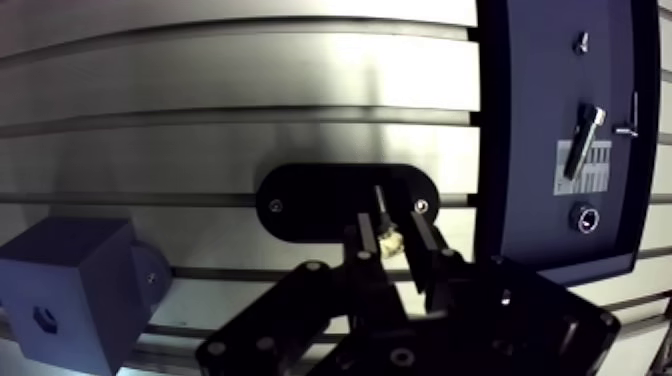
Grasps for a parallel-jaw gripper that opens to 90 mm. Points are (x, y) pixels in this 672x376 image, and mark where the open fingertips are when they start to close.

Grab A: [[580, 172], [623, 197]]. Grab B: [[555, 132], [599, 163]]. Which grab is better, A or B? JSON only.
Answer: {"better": "B", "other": "misses"}

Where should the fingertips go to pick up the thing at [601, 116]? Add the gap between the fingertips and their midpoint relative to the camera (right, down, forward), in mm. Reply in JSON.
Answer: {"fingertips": [[564, 134], [595, 150]], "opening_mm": 31, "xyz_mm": [164, -31, 201]}

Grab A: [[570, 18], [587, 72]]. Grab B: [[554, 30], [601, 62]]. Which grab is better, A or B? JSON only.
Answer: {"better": "B", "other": "slips"}

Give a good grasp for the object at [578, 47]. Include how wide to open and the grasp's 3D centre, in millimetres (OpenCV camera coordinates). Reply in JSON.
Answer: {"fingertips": [[565, 37], [593, 52]], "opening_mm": 25, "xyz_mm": [160, -91, 186]}

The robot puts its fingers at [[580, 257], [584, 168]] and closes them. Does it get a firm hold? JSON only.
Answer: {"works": false, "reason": "blocked"}

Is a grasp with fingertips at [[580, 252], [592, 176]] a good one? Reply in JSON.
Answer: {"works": false, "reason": "blocked"}

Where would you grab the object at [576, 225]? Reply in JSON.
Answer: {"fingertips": [[577, 195], [583, 235]]}

